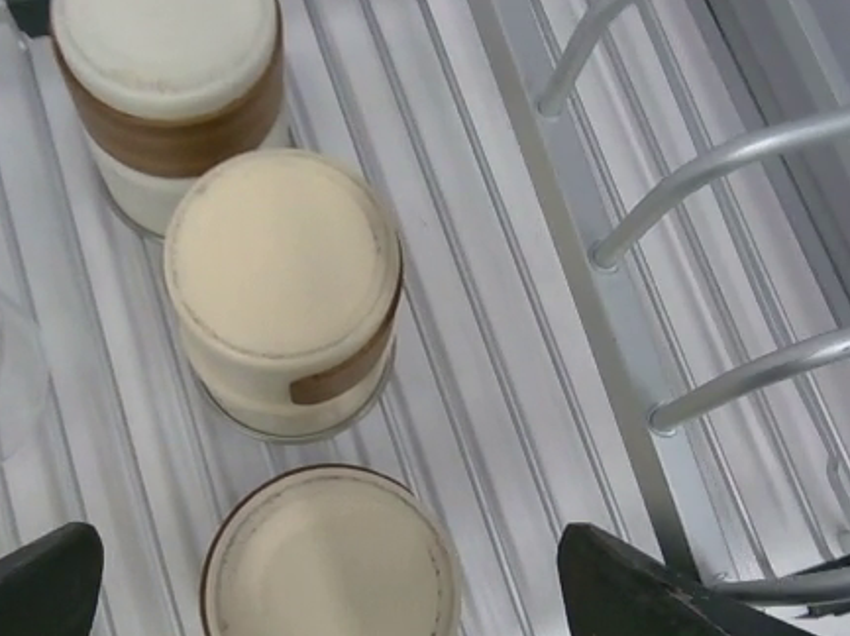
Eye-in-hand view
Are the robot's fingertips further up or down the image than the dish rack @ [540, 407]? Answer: Down
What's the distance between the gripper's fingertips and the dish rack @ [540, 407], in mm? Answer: About 208 millimeters
